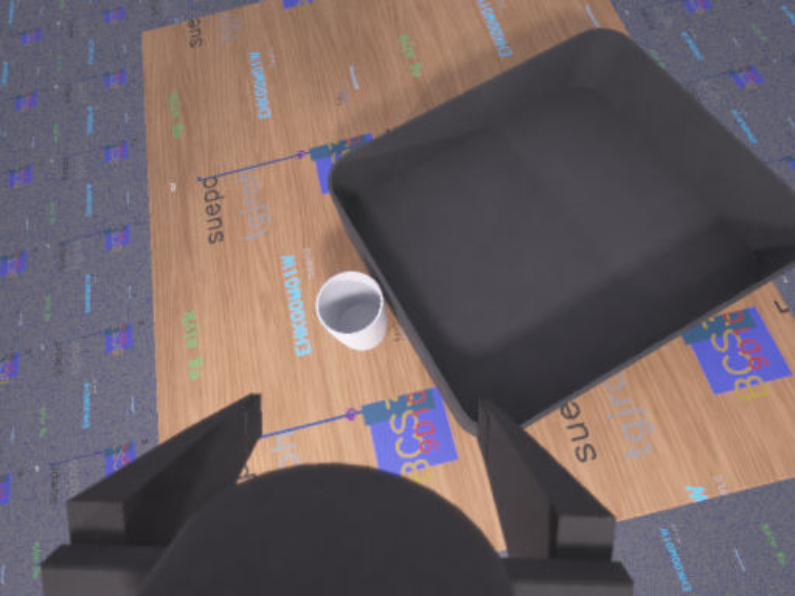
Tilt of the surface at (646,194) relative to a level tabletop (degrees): 0
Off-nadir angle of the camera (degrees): 20
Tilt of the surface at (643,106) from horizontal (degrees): 90
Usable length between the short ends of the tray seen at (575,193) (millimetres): 361
